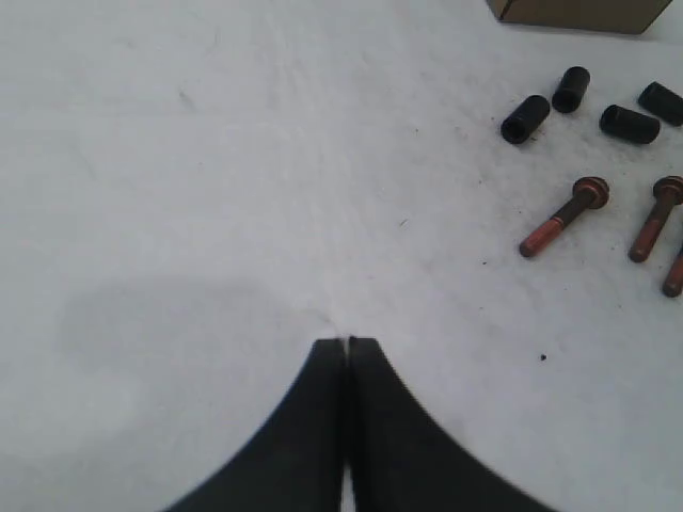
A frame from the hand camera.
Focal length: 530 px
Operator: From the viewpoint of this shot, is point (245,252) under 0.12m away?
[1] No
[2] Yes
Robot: 1
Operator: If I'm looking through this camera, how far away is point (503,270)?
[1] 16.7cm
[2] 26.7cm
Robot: 2
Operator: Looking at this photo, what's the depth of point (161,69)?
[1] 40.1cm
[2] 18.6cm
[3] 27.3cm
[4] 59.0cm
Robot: 3
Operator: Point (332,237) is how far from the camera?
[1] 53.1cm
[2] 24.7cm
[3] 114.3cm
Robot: 2
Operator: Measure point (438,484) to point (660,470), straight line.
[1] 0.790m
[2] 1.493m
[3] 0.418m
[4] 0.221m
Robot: 4
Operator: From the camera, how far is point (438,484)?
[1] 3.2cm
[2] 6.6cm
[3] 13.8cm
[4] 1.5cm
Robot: 2
